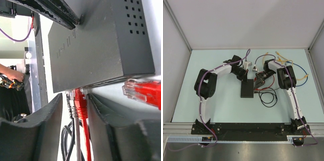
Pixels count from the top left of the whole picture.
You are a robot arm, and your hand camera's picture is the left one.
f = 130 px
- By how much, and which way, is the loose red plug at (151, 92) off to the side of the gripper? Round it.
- Right by 5 cm
